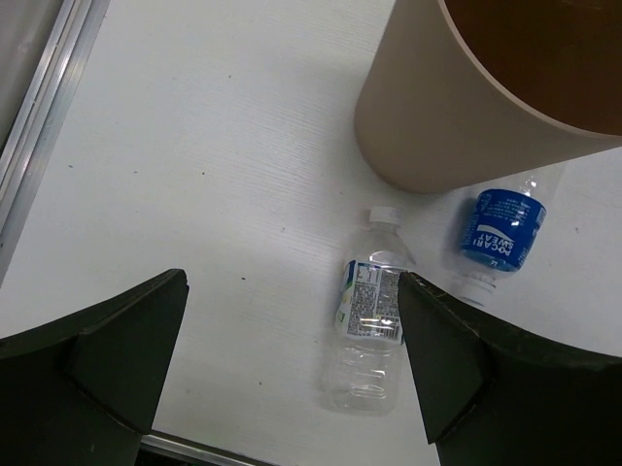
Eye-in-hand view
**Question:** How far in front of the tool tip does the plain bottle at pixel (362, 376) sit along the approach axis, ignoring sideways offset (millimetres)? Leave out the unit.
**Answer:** 46

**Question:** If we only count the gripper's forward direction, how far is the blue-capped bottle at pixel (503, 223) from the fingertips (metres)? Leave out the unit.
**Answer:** 0.164

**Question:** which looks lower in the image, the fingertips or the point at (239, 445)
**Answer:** The point at (239, 445).

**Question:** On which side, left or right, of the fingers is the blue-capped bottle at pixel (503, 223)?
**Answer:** right

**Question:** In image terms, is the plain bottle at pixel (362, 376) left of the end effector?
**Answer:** Nope.

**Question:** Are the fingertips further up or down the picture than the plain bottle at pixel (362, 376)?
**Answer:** Up.

